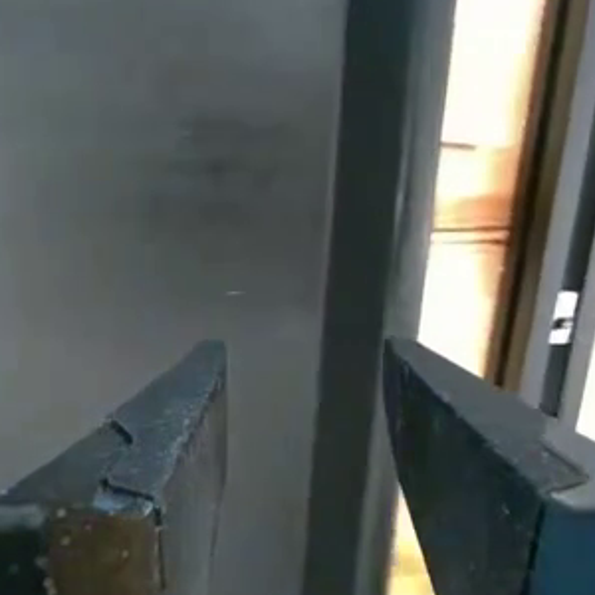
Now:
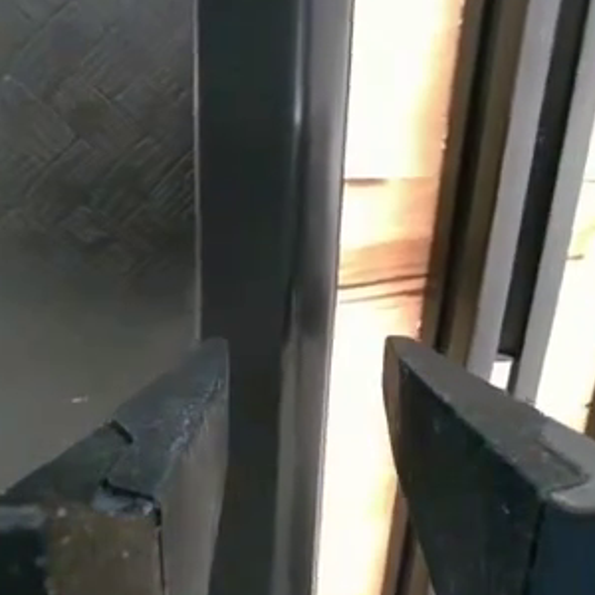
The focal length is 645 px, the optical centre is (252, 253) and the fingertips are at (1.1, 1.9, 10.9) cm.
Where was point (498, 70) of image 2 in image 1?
[568, 61]
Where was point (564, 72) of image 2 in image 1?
out of view
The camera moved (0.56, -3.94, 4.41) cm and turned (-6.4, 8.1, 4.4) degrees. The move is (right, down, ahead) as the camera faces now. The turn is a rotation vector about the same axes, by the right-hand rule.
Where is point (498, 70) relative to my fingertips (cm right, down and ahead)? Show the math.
In image 1: (568, 61)
Lens distortion: small
With the camera's turn undone = (568, 61) rotated by (6.4, -8.1, -4.4) degrees = (454, -27)
Disparity in y = -27 - 70 = -97 px
Pixels from centre = -27 - 253 = -280 px
Depth = (focal length * move down - pixels from centre * move ahead) / disparity = (645 * (-3.94) - (-280) * 4.41) / (-97) = (-2541.3 - (-1234.8)) / (-97) = -1306.5 / (-97) = 13.5 cm
Right of the camera = (x - centre x) * depth / focal length = (498 - 252) * 13.5 / 645 = 5.1 cm
Down from the camera = (y - centre y) * depth / focal length = (70 - 253) * 13.5 / 645 = -3.8 cm
Offset = (right, down, depth) - fingertips = (5.1, -3.8, 13.5) - (1.1, 1.9, 10.9) = (4.0, -5.7, 2.6) cm
Between the fingers? no
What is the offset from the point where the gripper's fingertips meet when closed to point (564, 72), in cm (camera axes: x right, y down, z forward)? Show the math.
In image 1: out of view, so can't triangulate
Estimated depth: about 12.9 cm
Right of the camera = (x - centre x) * depth / focal length = (564 - 252) * 12.9 / 645 = 6.2 cm
Down from the camera = (y - centre y) * depth / focal length = (72 - 253) * 12.9 / 645 = -3.6 cm
Offset = (right, down, depth) - fingertips = (6.2, -3.6, 12.9) - (1.1, 1.9, 10.9) = (5.1, -5.5, 2.0) cm
Between the fingers? no
